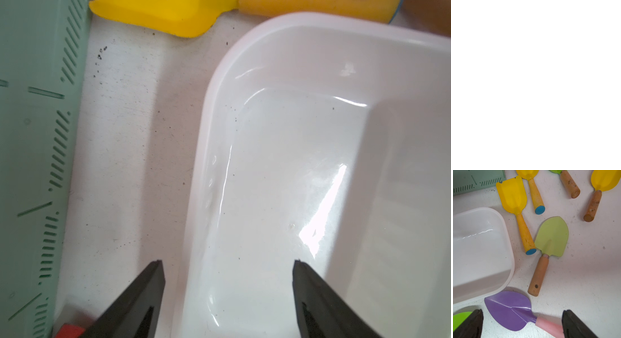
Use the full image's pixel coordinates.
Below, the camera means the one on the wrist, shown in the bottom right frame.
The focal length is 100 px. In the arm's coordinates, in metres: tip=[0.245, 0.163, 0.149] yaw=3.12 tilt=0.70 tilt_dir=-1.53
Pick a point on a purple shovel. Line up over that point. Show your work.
Purple shovel: pixel (510, 310)
Going straight down, the gripper lands at: (528, 297)
Error right in the image ~ -0.041 m
Error up in the image ~ -0.026 m
Image right, in the arm's axes = (cos(yaw), sin(yaw)) = (cos(3.12), sin(3.12)) = (-1.000, 0.022)
Image up, in the arm's axes = (-sin(yaw), cos(yaw)) = (-0.022, -1.000)
Move = error right * image right + error up * image up = -0.041 * (-1.000, 0.022) + (-0.026) * (-0.022, -1.000) = (0.042, 0.025) m
Target = tip + move = (0.245, 0.163) + (0.042, 0.025) = (0.287, 0.188) m
Distance to move = sqrt(0.042**2 + 0.025**2) = 0.049 m
Lined up before the move (within 0.02 m)? 0.049 >= 0.02, so no
